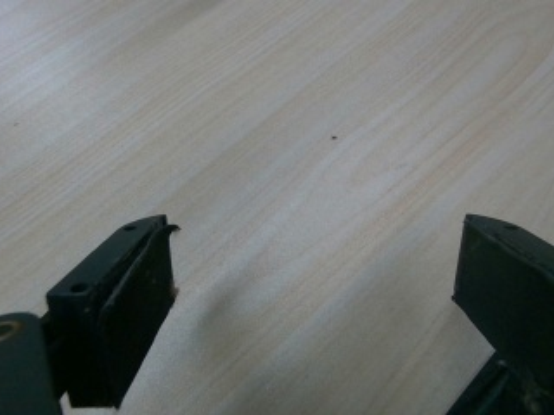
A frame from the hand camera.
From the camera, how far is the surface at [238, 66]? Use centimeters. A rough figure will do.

16 centimetres

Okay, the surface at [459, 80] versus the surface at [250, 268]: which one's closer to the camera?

the surface at [250, 268]

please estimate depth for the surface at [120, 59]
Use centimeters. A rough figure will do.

17 centimetres

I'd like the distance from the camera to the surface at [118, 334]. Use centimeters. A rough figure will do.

7 centimetres

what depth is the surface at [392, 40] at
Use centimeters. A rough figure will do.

16 centimetres

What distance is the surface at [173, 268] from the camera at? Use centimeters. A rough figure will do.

13 centimetres

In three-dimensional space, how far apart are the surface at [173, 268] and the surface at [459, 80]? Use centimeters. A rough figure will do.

13 centimetres

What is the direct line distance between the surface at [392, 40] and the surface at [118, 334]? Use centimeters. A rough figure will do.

15 centimetres

